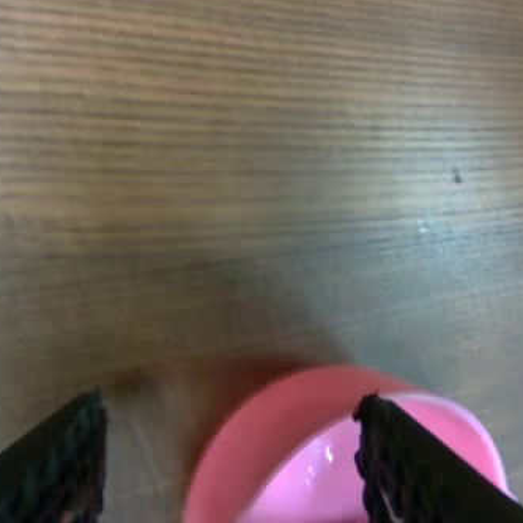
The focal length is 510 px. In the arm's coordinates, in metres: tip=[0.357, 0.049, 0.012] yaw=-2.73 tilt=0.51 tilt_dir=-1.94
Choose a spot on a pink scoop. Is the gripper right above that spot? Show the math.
Pink scoop: pixel (263, 482)
Spot straight below the gripper: (196, 373)
Offset right in the picture ≈ 0.008 m
Offset up in the picture ≈ -0.015 m
Picture right, in the arm's axes = (cos(yaw), sin(yaw)) = (cos(-2.73), sin(-2.73)) = (-0.916, -0.400)
Picture up, in the arm's axes = (-sin(yaw), cos(yaw)) = (0.400, -0.916)
Move = offset right × picture right + offset up × picture up = 0.008 × (-0.916, -0.400) + (-0.015) × (0.400, -0.916) = (-0.013, 0.011) m
Target = tip + move = (0.357, 0.049) + (-0.013, 0.011) = (0.344, 0.060) m
Length of the move = √((-0.013)² + 0.011²) = 0.017 m
Lined up (within 0.02 m)? 0.017 < 0.02, so yes
